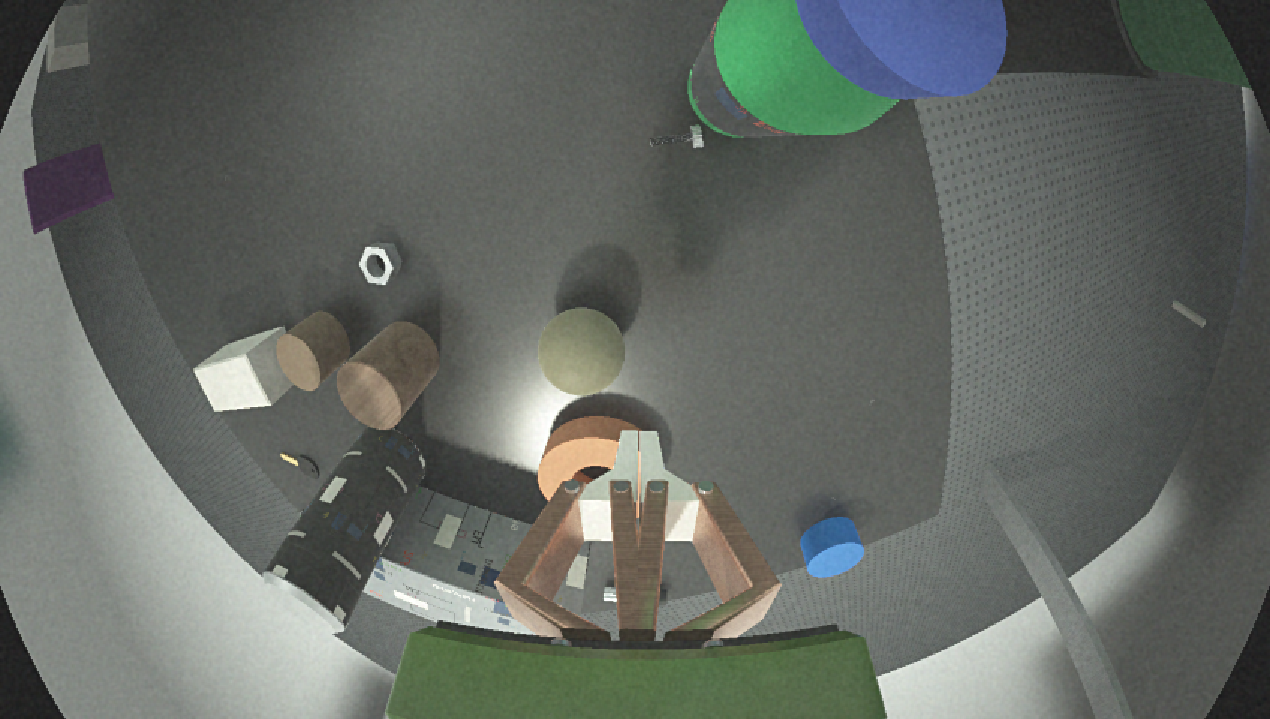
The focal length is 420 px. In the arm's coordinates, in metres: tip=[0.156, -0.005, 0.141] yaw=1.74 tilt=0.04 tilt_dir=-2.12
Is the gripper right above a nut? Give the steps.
Nut: at (373, 265)
Spot straight below the gripper: (643, 364)
Gap right in the image ~ -0.141 m
Gap up in the image ~ 0.059 m
Image right, in the arm's axes = (cos(yaw), sin(yaw)) = (cos(1.74), sin(1.74)) = (-0.168, 0.986)
Image up, in the arm's axes = (-sin(yaw), cos(yaw)) = (-0.986, -0.168)
Move = gap right * image right + gap up * image up = -0.141 * (-0.168, 0.986) + 0.059 * (-0.986, -0.168) = (-0.034, -0.149) m
New position = tip + move = (0.156, -0.005) + (-0.034, -0.149) = (0.122, -0.154) m
Distance to move = sqrt((-0.034)**2 + (-0.149)**2) = 0.153 m
Lined up (within 0.02 m)? 0.153 >= 0.02, so no
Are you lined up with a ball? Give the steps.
Ball: at (581, 351)
Spot straight below the gripper: (643, 364)
Gap right in the image ~ -0.024 m
Gap up in the image ~ 0.027 m
Image right, in the arm's axes = (cos(yaw), sin(yaw)) = (cos(1.74), sin(1.74)) = (-0.168, 0.986)
Image up, in the arm's axes = (-sin(yaw), cos(yaw)) = (-0.986, -0.168)
Move = gap right * image right + gap up * image up = -0.024 * (-0.168, 0.986) + 0.027 * (-0.986, -0.168) = (-0.023, -0.028) m
New position = tip + move = (0.156, -0.005) + (-0.023, -0.028) = (0.133, -0.033) m
Distance to move = sqrt((-0.023)**2 + (-0.028)**2) = 0.036 m
Lined up (within 0.02 m)? 0.036 >= 0.02, so no
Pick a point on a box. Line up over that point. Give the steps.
Box: at (459, 563)
Spot straight below the gripper: (643, 364)
Gap right in the image ~ -0.116 m
Gap up in the image ~ -0.123 m
Image right, in the arm's axes = (cos(yaw), sin(yaw)) = (cos(1.74), sin(1.74)) = (-0.168, 0.986)
Image up, in the arm's axes = (-sin(yaw), cos(yaw)) = (-0.986, -0.168)
Move = gap right * image right + gap up * image up = -0.116 * (-0.168, 0.986) + (-0.123) * (-0.986, -0.168) = (0.141, -0.094) m
New position = tip + move = (0.156, -0.005) + (0.141, -0.094) = (0.297, -0.099) m
Distance to move = sqrt(0.141**2 + (-0.094)**2) = 0.169 m
Lined up already (within 0.02 m)? 0.169 >= 0.02, so no
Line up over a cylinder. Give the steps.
Cylinder: at (388, 375)
Spot straight below the gripper: (643, 364)
Gap right in the image ~ -0.117 m
Gap up in the image ~ 0.017 m, ignoring height (the point only appears below the landing spot because of the viewpoint)
Image right, in the arm's axes = (cos(yaw), sin(yaw)) = (cos(1.74), sin(1.74)) = (-0.168, 0.986)
Image up, in the arm's axes = (-sin(yaw), cos(yaw)) = (-0.986, -0.168)
Move = gap right * image right + gap up * image up = -0.117 * (-0.168, 0.986) + 0.017 * (-0.986, -0.168) = (0.003, -0.118) m
New position = tip + move = (0.156, -0.005) + (0.003, -0.118) = (0.159, -0.123) m
Distance to move = sqrt(0.003**2 + (-0.118)**2) = 0.118 m
Lined up already (within 0.02 m)? 0.118 >= 0.02, so no
